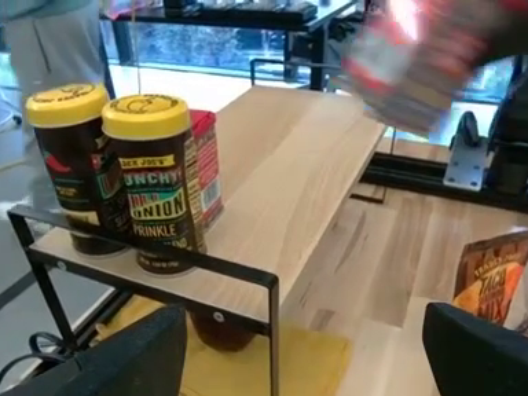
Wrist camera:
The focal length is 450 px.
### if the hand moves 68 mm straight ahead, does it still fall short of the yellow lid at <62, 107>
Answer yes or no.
Yes.

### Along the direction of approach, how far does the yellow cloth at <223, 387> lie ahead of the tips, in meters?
The approach depth from the fingertips to the yellow cloth at <223, 387> is about 0.233 m.

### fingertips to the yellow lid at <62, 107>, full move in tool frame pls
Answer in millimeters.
Measured from the fingertips in the gripper's frame, the yellow lid at <62, 107> lies 122 mm to the left, 47 mm up and 169 mm forward.

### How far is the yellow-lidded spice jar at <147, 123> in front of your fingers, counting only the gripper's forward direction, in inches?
The remaining forward travel before the fingers are even with the yellow-lidded spice jar at <147, 123> is 5.9 in.

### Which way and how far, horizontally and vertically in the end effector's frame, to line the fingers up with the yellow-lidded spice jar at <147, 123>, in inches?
The alignment correction needed for the yellow-lidded spice jar at <147, 123> in the gripper's own frame is 2.7 in to the left and 1.6 in up.

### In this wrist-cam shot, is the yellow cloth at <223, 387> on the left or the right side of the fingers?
To reach the yellow cloth at <223, 387>, the hand has to go left.

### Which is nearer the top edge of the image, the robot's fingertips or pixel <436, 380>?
The robot's fingertips are nearer the top of the image than pixel <436, 380>.

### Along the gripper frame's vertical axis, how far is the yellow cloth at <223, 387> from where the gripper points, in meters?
The gripper's vertical error to the yellow cloth at <223, 387>, expressed in its own frame, is 0.191 m down.

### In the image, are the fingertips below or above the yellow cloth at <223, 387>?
The fingertips appear above the yellow cloth at <223, 387> in the image.

